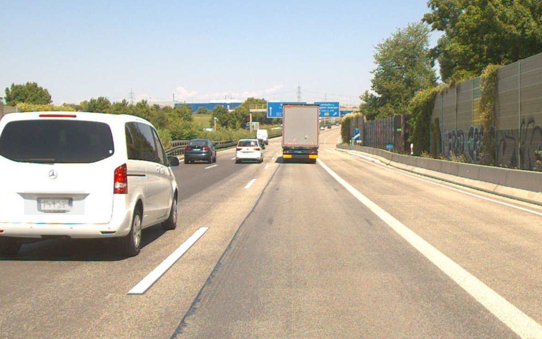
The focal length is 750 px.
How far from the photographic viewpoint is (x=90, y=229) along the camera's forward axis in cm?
816

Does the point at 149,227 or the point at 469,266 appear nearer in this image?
the point at 469,266

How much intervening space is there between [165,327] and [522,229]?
9050 millimetres

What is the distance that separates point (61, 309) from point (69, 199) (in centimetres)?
141

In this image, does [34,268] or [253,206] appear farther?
[253,206]

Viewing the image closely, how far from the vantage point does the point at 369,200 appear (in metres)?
19.9

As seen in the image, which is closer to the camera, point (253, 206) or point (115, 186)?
point (115, 186)

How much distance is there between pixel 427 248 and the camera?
1103 centimetres

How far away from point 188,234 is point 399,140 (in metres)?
46.8

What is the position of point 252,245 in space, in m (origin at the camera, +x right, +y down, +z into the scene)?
(-0.27, 1.08, 11.30)

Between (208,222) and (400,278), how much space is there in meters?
6.24

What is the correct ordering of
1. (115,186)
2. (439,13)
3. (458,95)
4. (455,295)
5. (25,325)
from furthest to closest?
1. (439,13)
2. (458,95)
3. (115,186)
4. (455,295)
5. (25,325)

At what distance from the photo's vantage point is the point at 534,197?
20.4 m

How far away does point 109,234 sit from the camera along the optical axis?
28.3ft

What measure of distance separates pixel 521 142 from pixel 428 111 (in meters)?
19.6

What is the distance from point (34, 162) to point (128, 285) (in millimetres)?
1606

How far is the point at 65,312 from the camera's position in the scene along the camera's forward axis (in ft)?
22.5

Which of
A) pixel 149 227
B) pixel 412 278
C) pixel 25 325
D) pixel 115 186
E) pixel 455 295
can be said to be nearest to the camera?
pixel 25 325

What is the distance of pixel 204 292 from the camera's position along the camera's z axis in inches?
301

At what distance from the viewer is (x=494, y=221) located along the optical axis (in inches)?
590

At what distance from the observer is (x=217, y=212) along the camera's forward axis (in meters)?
16.4

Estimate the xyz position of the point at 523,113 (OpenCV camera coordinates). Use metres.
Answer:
(9.71, -2.04, 28.41)

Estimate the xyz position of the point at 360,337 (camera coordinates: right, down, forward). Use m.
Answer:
(0.70, 1.26, 5.89)
